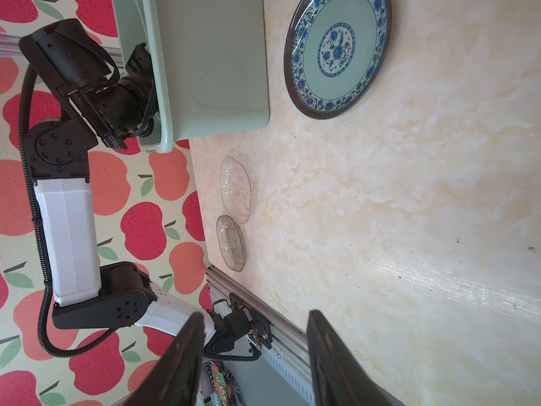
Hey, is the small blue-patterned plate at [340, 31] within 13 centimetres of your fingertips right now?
No
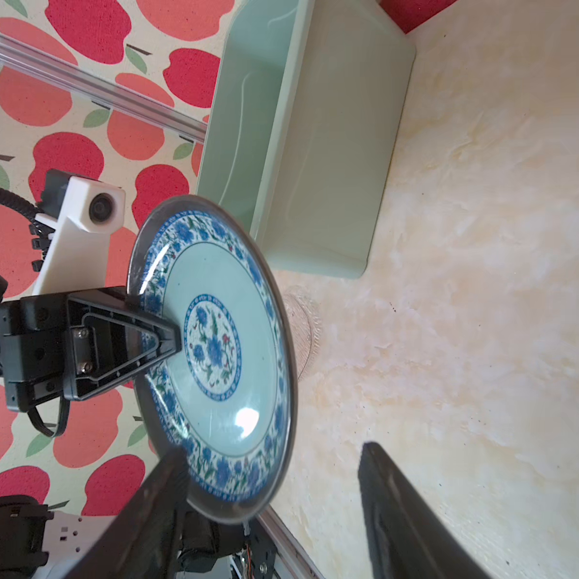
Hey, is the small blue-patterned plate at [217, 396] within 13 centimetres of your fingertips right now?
Yes
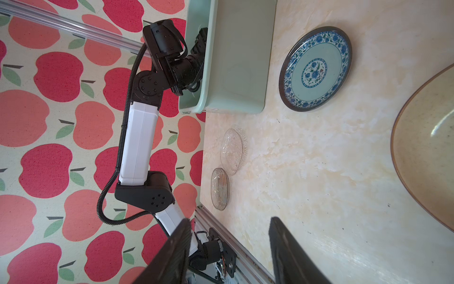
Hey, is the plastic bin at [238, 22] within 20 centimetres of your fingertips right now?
No
